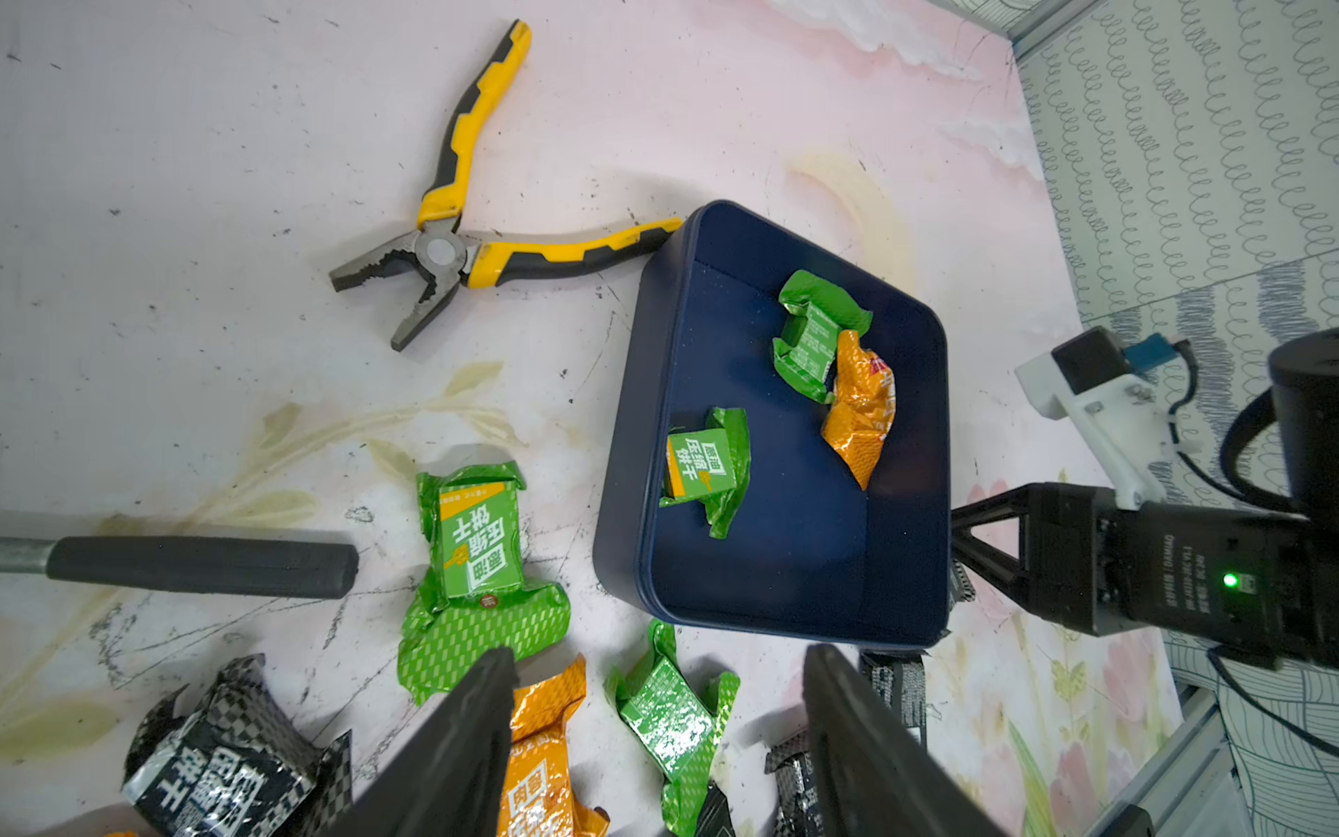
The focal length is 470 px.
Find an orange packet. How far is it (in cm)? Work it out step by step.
Location: (858, 423)
Edge pixels: (833, 405), (893, 415)
Apparent span = √((893 - 833)² + (415 - 405)²) = 61 px
Physical span ≈ 4.0 cm
Depth = focal length × physical span / apparent span = 470 × 4.0 / 61 = 30.8 cm
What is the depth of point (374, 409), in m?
0.20
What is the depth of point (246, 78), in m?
0.20
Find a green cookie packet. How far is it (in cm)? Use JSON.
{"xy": [476, 608], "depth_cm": 18.9}
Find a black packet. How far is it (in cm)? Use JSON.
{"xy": [225, 774], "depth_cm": 14.8}
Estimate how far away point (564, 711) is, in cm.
20.2
